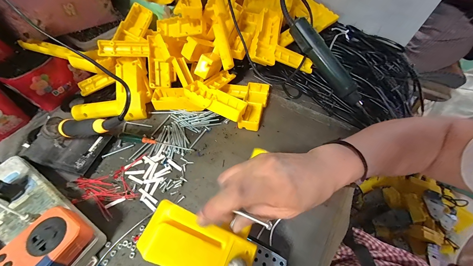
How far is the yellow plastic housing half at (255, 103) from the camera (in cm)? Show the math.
Opposite edges: (260, 83), (247, 130)
Real size across the view ≈ 10.4 cm
Size in pixels = sqrt((260 - 247)^2 + (130 - 83)^2) = 49 px
Focal length ≈ 200 px
Distance from the camera = focal length * real size / size in pixels = 200 * 10.4 / 49 = 42.4 cm
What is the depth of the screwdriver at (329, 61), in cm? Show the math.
Opposite edges: (293, 21), (357, 102)
Real size across the view ≈ 22.1 cm
Size in pixels = sqrt((357 - 293)^2 + (102 - 21)^2) = 103 px
Distance from the camera = focal length * real size / size in pixels = 200 * 22.1 / 103 = 42.9 cm
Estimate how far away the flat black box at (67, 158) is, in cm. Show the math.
Opposite edges: (21, 155), (100, 155)
Real size across the view ≈ 14.4 cm
Size in pixels = 100 - 21 = 79 px
Distance from the camera = focal length * real size / size in pixels = 200 * 14.4 / 79 = 36.5 cm
